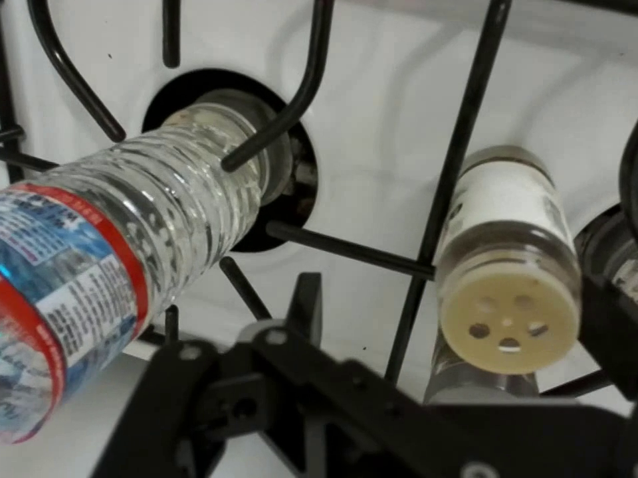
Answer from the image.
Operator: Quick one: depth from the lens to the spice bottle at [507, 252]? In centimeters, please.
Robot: Close to 14.4 centimeters.
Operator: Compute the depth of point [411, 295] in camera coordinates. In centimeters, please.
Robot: Looks like 21.4 centimeters.
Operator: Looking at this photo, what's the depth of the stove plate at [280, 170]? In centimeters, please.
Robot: Maybe 26.1 centimeters.
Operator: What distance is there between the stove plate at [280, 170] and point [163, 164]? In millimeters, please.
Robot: Estimated: 84 millimeters.
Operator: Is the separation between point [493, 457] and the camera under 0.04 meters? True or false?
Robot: False
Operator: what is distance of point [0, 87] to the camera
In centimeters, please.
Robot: Roughly 26.1 centimeters from the viewpoint.
